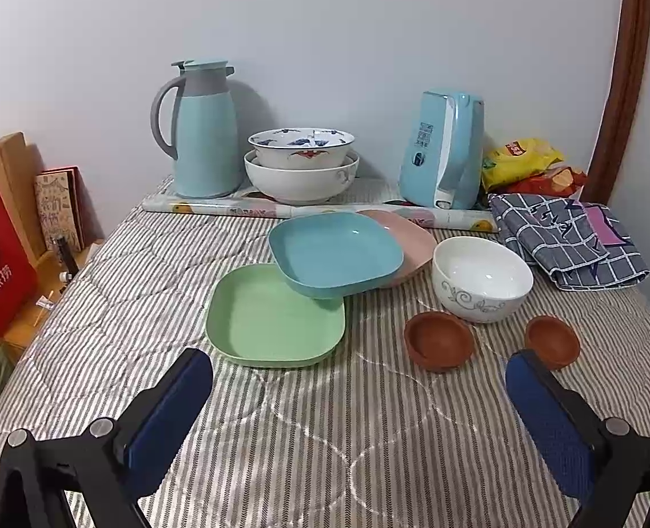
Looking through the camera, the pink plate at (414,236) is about 489 mm away.
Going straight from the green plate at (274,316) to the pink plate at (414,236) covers 231 mm.
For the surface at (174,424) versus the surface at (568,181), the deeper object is the surface at (568,181).
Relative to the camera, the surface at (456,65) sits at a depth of 565 mm.
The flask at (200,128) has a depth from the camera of 533 mm.
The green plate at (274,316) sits 389 mm from the camera.
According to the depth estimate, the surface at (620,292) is 419 mm from the camera.
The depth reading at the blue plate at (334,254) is 429 mm.
